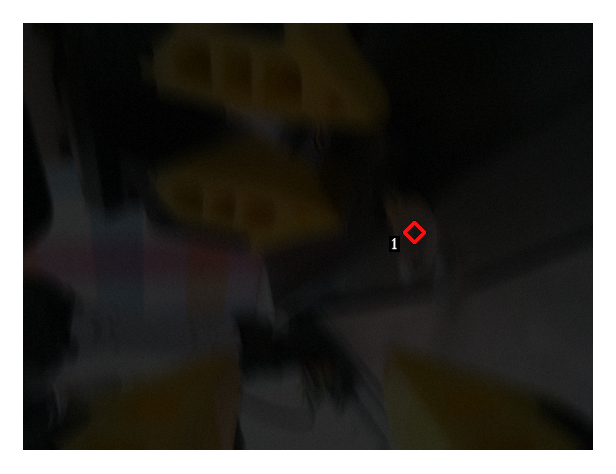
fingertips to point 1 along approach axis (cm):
1.1
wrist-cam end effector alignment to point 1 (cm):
right: 2.6, up: 3.5
